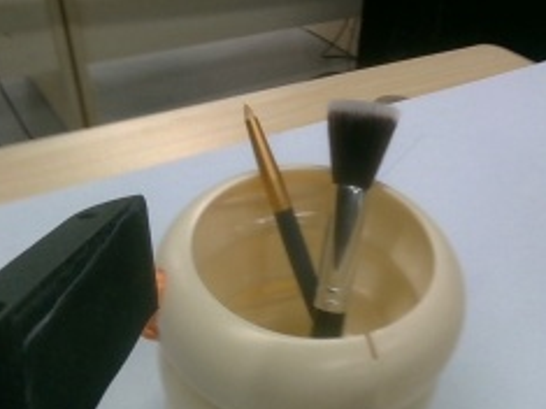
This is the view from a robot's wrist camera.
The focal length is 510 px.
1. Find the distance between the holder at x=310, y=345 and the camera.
about 5.2 in
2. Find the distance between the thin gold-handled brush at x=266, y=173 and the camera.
about 7.2 in
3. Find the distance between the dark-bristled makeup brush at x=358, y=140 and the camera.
about 6.8 in
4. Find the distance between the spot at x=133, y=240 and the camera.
about 3.4 in
